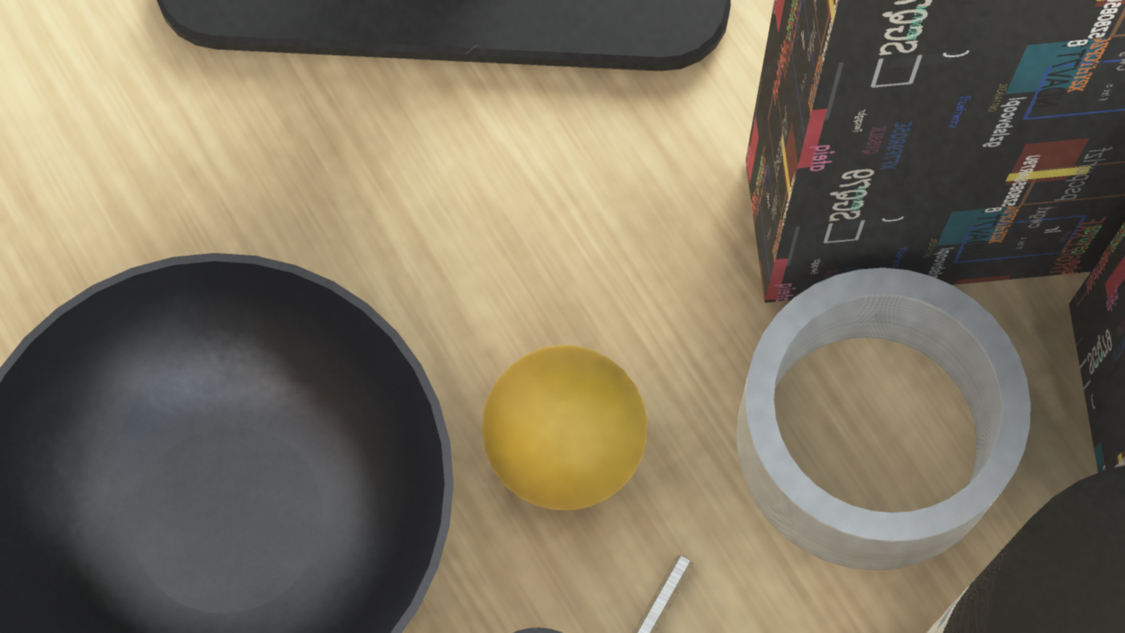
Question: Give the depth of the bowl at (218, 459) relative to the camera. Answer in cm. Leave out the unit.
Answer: 73

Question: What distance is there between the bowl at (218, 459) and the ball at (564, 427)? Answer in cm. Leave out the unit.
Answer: 13

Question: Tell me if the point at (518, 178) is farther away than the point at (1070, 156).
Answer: yes

